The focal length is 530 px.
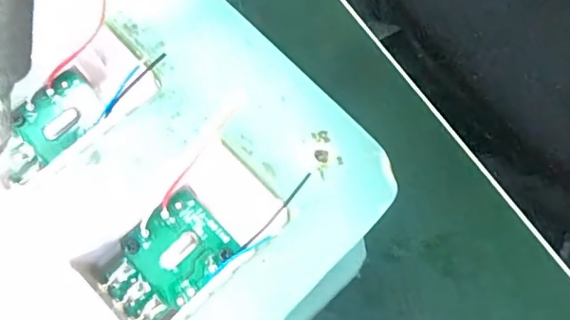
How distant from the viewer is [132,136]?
8.8 cm

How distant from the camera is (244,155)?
89mm

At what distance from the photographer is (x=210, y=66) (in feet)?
0.31

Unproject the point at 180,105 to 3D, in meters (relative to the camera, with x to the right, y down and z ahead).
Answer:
(-0.018, -0.009, 0.090)

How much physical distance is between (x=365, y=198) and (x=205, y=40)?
40 millimetres

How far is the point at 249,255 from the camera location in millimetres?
84

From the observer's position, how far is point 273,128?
9.1cm

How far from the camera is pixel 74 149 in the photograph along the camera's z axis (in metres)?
0.09

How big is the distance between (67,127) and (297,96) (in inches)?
1.55

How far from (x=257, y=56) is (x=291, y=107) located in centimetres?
1.2

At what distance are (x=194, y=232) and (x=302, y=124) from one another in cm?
2.6

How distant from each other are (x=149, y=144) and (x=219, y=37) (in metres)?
0.02

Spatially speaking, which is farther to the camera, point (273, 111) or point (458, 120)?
point (458, 120)

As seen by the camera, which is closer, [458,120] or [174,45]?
[174,45]

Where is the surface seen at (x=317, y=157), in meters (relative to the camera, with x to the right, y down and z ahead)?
(0.005, 0.000, 0.090)

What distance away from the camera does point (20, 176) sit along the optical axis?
0.281 ft

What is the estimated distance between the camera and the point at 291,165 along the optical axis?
0.09 m

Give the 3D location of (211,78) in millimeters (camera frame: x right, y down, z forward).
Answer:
(-13, -14, 93)

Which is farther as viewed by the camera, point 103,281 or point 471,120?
point 471,120

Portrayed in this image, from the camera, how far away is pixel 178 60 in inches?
3.67
